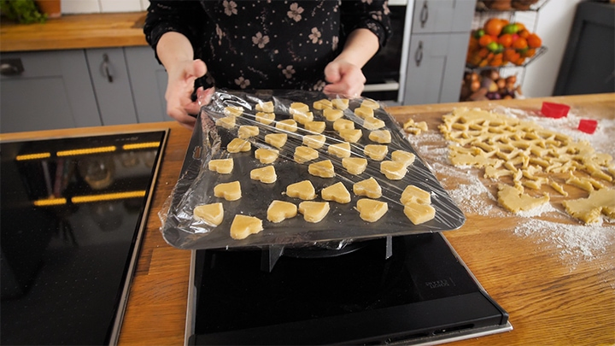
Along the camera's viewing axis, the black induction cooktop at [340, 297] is 0.575 m out.
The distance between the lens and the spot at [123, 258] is 0.634 m.
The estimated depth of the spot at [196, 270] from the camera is 0.610 m.
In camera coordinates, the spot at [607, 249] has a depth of 0.674 m.
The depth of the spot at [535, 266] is 0.642 m.
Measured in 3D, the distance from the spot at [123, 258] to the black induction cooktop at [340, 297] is 0.287 m.
